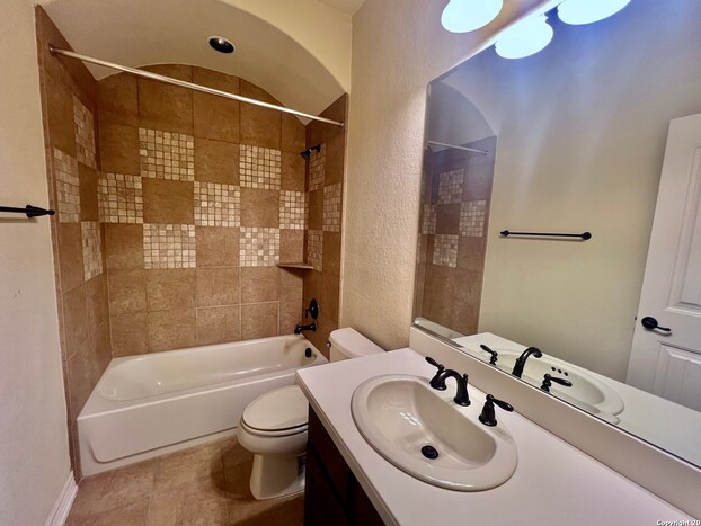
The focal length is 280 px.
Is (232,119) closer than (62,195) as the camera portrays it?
No

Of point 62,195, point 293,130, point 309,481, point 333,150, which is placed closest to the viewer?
point 309,481

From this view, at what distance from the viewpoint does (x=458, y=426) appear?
0.84 m

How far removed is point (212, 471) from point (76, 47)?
243 cm

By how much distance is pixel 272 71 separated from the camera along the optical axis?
1982 mm

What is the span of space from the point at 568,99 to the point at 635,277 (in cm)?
55

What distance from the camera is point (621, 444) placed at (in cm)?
64

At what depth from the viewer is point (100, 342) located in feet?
5.95

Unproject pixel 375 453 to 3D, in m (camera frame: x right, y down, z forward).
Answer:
(0.06, 0.46, 0.68)

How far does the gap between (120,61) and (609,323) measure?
2.79 meters

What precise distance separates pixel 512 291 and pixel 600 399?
0.39 metres

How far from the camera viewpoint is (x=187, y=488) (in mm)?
1470

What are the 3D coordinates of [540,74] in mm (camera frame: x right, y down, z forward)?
(620, -615, 931)

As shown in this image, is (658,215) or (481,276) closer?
(658,215)

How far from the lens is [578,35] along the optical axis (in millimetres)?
820

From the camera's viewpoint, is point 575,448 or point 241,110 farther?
point 241,110

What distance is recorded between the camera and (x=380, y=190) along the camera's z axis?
5.11 feet

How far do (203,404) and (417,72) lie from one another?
7.07 ft

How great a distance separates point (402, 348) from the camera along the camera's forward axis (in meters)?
1.37

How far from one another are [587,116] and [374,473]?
3.57 ft

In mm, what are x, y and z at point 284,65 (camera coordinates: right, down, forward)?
(-437, -1305, 1879)

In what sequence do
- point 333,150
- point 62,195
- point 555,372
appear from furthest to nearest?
point 333,150, point 62,195, point 555,372

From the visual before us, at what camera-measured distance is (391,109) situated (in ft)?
4.79
